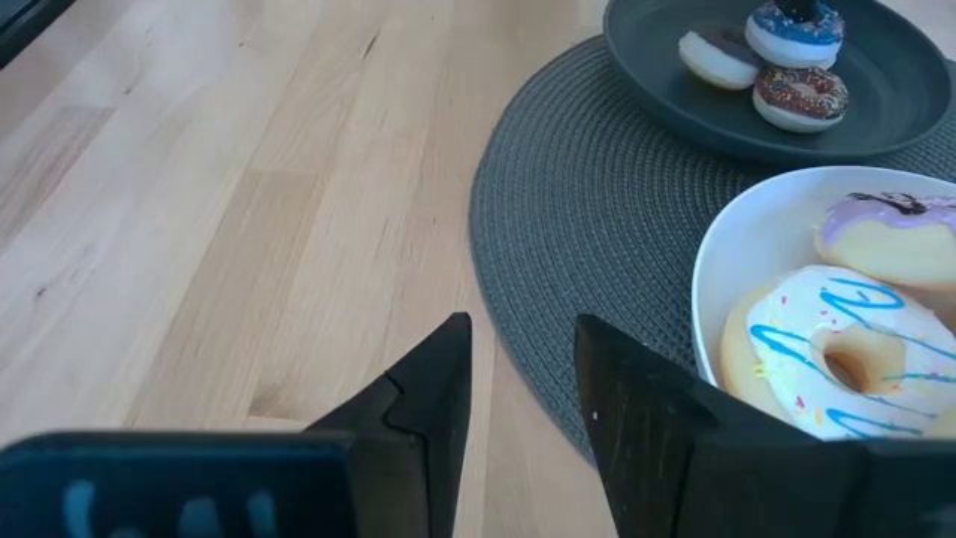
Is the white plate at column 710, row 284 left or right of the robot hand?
right
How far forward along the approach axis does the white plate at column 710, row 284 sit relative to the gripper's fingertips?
Roughly 0.10 m.
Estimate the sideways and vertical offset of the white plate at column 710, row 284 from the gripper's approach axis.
0.09 m right, then 0.02 m down.
